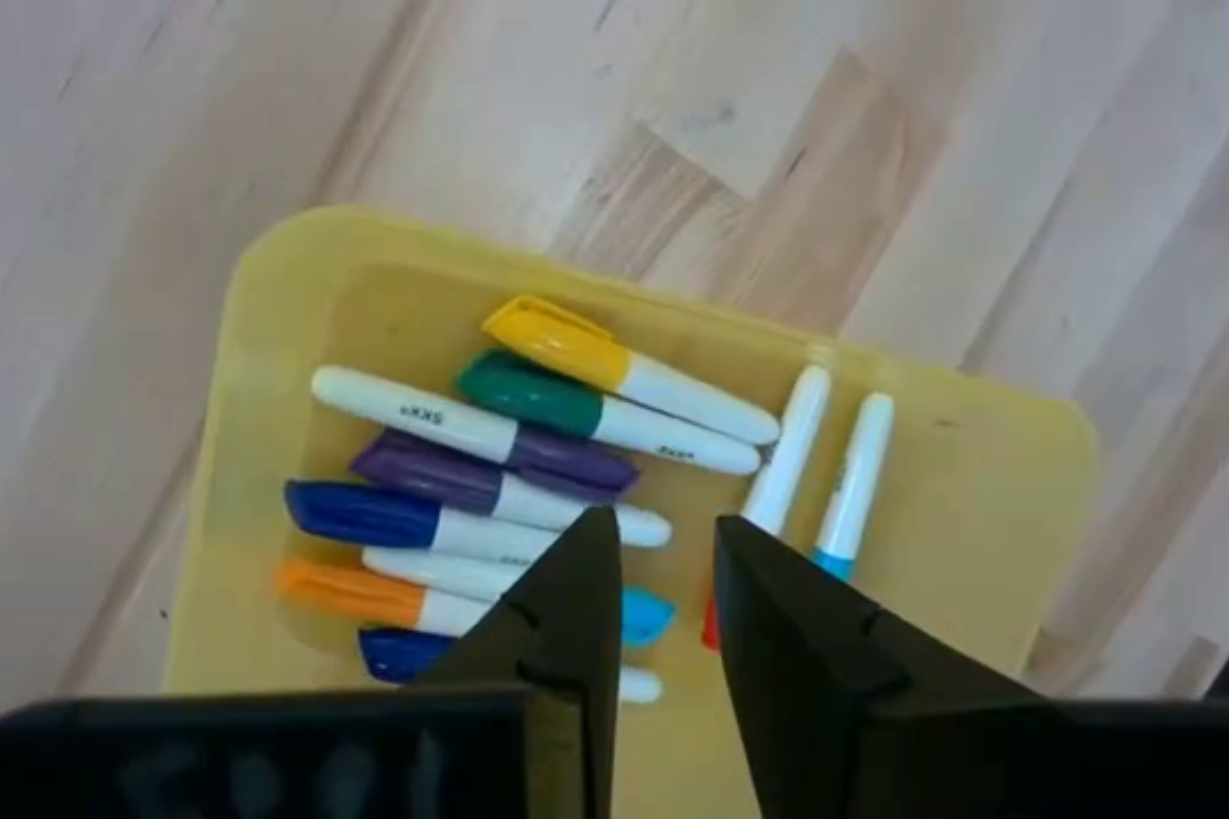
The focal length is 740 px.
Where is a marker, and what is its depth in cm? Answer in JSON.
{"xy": [549, 333], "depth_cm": 18.1}
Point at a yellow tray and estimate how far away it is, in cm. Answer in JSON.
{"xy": [363, 292], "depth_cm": 18.3}
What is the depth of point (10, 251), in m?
0.16
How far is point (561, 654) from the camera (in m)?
0.07
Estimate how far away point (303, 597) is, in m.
0.19
